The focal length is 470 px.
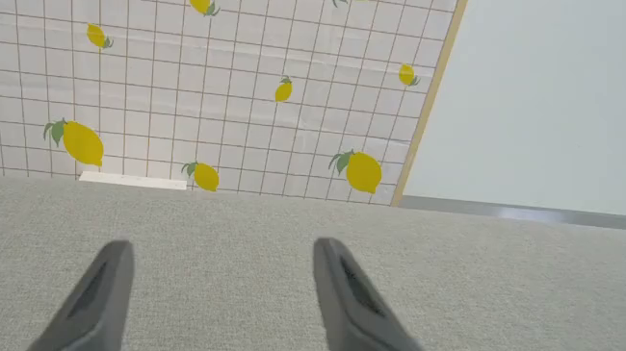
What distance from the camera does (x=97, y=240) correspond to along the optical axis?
0.34 meters

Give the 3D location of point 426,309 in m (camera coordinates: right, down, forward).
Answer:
(0.079, 0.096, 0.355)

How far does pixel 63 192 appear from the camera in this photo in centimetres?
41.6

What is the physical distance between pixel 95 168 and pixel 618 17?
1217 mm

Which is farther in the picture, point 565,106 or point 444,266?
point 565,106

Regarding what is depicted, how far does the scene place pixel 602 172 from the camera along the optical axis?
143.9cm

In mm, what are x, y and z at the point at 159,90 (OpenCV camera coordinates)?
(-296, -168, 897)

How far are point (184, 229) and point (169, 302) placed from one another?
103 mm

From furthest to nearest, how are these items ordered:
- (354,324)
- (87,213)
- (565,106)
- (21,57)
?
1. (565,106)
2. (21,57)
3. (87,213)
4. (354,324)

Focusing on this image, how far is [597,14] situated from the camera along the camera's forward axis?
124.0 cm

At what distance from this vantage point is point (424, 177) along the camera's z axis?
1.32 meters

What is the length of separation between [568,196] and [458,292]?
1.20m

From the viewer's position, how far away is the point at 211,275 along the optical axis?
1.097ft

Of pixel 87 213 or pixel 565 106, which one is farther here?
pixel 565 106

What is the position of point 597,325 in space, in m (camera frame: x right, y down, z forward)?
(0.207, 0.112, 0.388)

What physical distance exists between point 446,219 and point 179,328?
1.103 feet

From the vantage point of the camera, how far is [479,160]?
1.34 m

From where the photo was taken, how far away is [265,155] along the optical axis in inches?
39.51

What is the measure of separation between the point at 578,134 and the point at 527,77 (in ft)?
0.75

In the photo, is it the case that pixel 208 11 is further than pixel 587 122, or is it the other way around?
pixel 587 122

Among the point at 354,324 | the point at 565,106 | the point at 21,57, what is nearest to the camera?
the point at 354,324

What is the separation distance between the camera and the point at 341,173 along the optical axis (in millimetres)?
1060

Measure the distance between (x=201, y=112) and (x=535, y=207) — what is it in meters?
0.98
